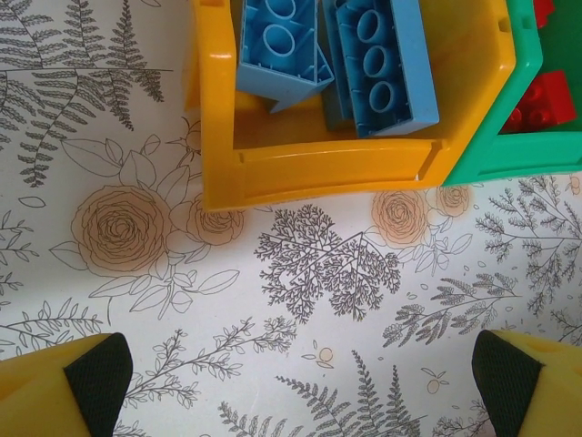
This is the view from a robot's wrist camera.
distance from the surface at (161, 356) to the green bin at (510, 155) is roughly twenty centimetres
Looking at the surface at (161, 356) and the green bin at (510, 155), the one further back is the green bin at (510, 155).
The segment joining the surface at (484, 212) and the surface at (516, 120) has a length of six centimetres.
